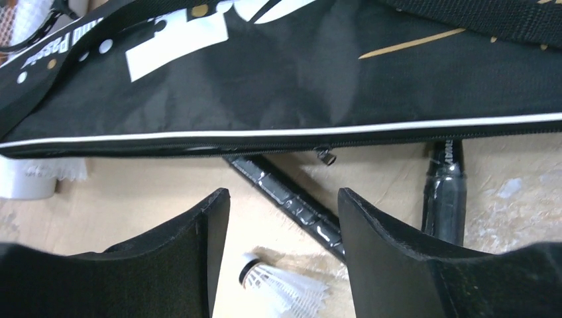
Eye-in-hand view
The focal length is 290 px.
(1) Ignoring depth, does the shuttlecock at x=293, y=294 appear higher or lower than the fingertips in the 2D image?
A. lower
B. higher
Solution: A
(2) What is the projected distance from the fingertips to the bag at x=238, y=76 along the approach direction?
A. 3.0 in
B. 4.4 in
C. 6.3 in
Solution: A
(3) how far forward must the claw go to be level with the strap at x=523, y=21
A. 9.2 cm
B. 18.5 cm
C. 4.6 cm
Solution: C
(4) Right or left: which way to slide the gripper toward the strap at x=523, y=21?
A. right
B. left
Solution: A
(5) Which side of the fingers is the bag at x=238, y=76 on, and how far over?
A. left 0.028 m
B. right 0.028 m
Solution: A
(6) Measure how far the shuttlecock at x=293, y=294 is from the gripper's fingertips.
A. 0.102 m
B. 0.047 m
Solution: A
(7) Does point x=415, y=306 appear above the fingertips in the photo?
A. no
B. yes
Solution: A
